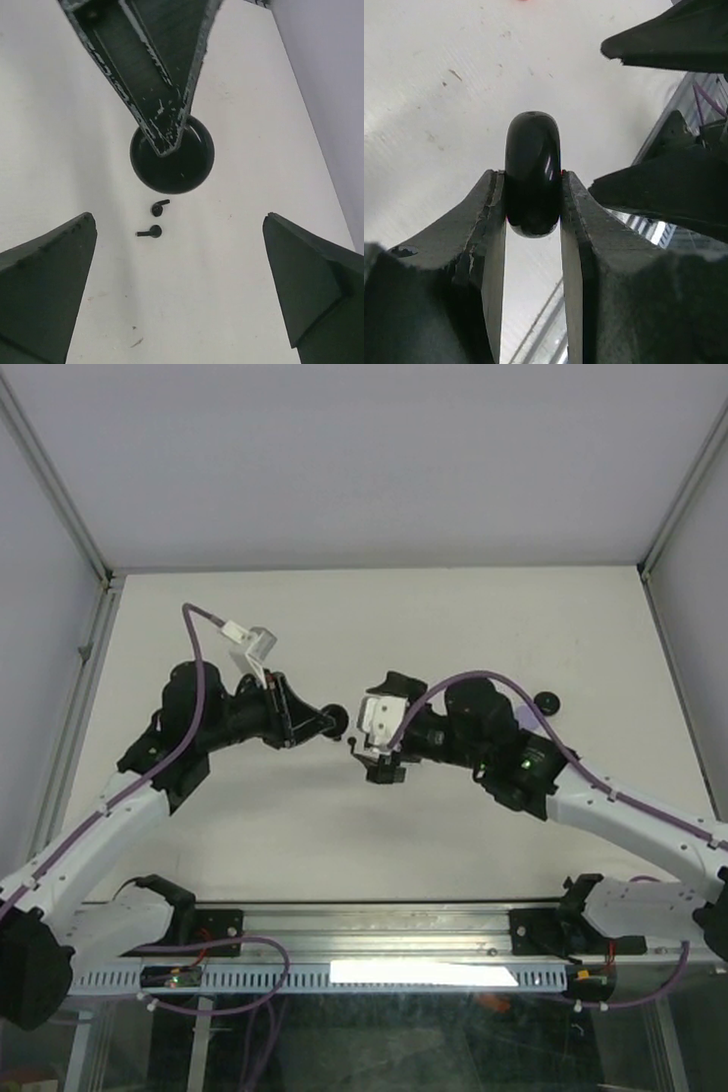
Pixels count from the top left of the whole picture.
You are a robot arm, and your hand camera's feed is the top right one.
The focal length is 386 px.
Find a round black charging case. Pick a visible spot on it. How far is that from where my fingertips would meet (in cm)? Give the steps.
Where the fingertips would meet: pixel (534, 179), depth ~ 14.9 cm
Round black charging case: pixel (532, 156), depth ~ 12.9 cm
Ahead = object depth - fingertip depth = 12.9 - 14.9 = -2.0 cm
Right of the fingertips ~ -0.1 cm
Down from the fingertips ~ -1.0 cm
Distance = sqrt(ahead**2 + right**2 + down**2) = sqrt((-2.0)**2 + (-0.1)**2 + (-1.0)**2) = 2.2 cm
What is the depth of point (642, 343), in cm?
3.7
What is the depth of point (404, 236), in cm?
30.4
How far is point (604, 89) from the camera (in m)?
0.515
